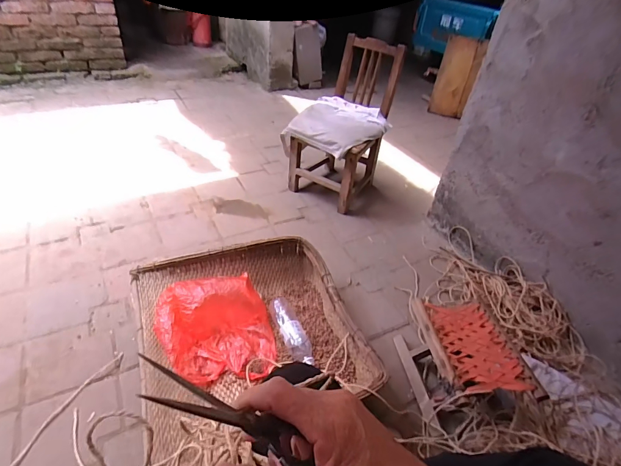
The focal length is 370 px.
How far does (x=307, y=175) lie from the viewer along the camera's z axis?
1.75 metres

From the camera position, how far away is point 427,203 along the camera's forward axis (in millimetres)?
1884

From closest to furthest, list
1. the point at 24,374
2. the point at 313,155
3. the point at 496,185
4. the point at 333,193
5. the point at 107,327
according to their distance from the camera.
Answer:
the point at 24,374 → the point at 107,327 → the point at 496,185 → the point at 333,193 → the point at 313,155

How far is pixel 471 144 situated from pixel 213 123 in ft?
5.21

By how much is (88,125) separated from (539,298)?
243.7cm

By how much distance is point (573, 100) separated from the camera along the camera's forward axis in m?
1.03

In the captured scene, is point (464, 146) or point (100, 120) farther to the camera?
point (100, 120)

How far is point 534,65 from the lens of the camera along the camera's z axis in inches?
43.35

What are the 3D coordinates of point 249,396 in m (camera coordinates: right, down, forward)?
(-0.040, 0.108, 0.243)

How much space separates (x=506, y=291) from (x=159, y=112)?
223.0 cm

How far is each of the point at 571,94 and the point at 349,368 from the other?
0.98 m

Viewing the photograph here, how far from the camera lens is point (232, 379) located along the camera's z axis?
94.5 cm

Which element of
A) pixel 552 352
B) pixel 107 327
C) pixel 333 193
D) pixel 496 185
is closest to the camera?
pixel 107 327

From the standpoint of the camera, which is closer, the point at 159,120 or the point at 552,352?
the point at 552,352

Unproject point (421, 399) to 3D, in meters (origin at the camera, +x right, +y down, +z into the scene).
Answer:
(0.290, 0.436, 0.964)

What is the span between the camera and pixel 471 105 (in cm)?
132.6

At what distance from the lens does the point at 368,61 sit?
1619 millimetres

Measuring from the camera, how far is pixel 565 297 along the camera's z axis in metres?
1.25

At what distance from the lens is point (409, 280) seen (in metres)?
1.36

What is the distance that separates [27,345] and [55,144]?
4.445 ft

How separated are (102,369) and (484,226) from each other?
1359mm

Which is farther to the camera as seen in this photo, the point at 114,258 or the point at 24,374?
the point at 114,258

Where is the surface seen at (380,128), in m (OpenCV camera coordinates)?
(0.305, -0.456, 1.607)
